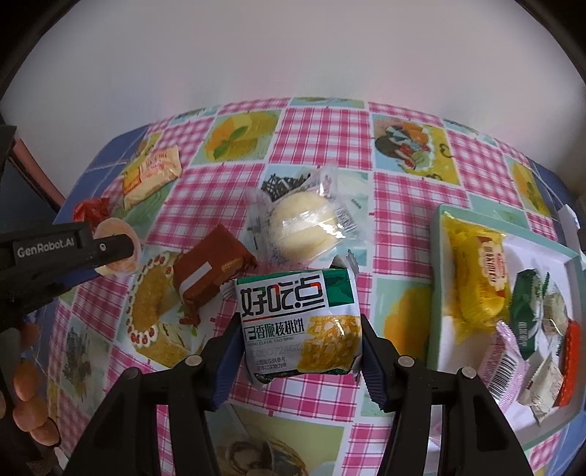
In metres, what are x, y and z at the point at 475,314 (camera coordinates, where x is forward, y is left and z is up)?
(0.123, -0.131, -0.042)

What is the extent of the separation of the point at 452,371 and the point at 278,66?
44.9 cm

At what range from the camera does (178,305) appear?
0.187 metres

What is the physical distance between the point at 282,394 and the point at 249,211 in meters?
0.173

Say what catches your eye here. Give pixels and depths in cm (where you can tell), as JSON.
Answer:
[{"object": "pale green tray", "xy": [438, 293], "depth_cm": 14.7}, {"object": "brown wrapped cake", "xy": [209, 271], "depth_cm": 17.2}, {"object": "clear-wrapped round bun", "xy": [306, 227]}]

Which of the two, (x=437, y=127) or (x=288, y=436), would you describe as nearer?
(x=288, y=436)

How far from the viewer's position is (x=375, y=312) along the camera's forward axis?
0.553 ft

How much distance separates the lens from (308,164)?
0.808 feet

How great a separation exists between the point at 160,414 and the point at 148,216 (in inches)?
9.21

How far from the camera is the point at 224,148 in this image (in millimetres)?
279

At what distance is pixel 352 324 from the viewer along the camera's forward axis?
9.8cm

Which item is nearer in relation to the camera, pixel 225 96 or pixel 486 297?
pixel 486 297

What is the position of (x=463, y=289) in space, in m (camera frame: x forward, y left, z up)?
(0.143, -0.134, -0.025)

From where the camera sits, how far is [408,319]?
0.162 metres

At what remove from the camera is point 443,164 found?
230mm

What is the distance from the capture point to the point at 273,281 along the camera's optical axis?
4.27 inches

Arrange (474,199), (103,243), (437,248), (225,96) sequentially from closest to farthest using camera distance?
(103,243), (437,248), (474,199), (225,96)

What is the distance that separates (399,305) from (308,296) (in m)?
0.104
